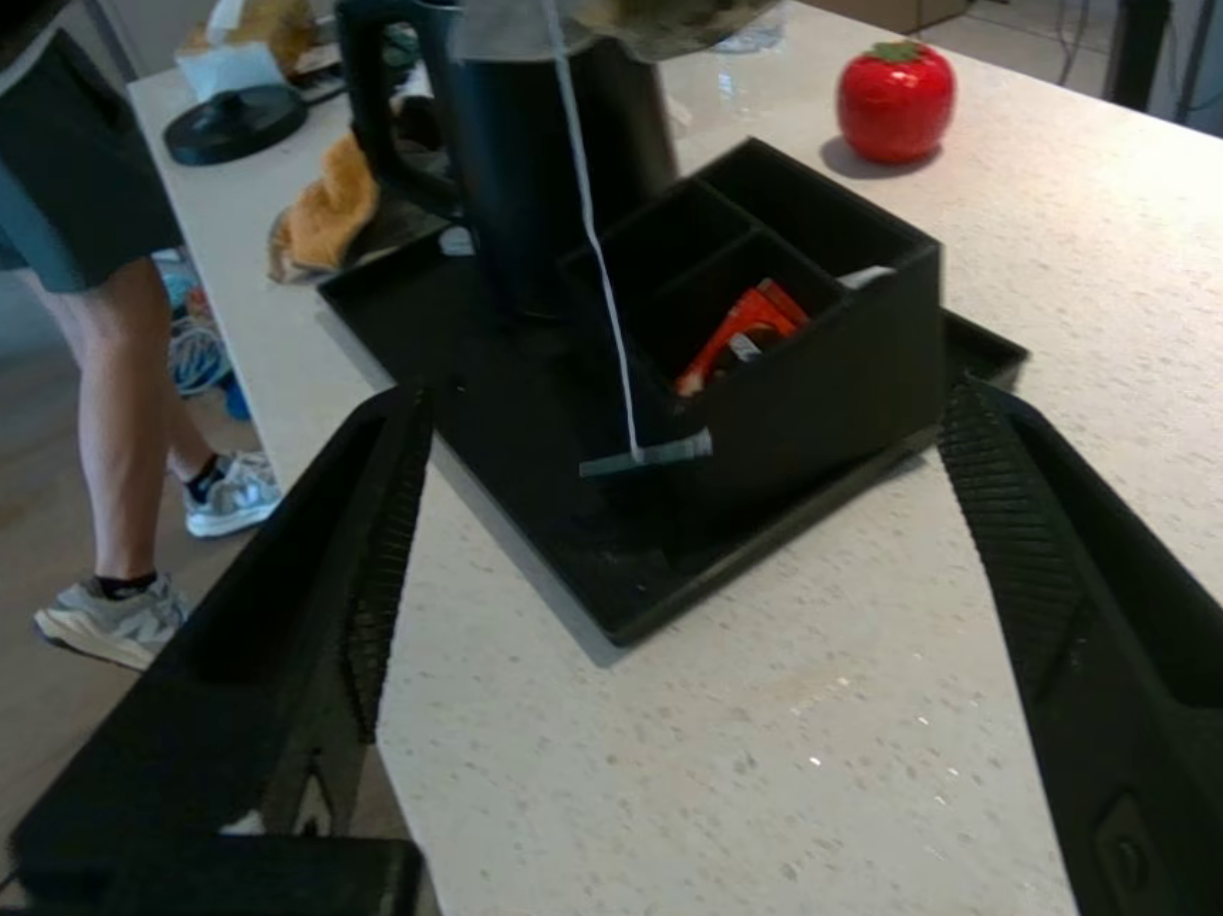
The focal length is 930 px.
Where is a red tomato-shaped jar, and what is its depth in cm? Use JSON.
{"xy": [897, 90], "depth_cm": 57.8}
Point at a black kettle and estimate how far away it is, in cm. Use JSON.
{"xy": [506, 193], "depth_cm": 49.2}
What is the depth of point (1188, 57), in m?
1.441
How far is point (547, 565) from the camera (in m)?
0.403
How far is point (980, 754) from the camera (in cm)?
31.1
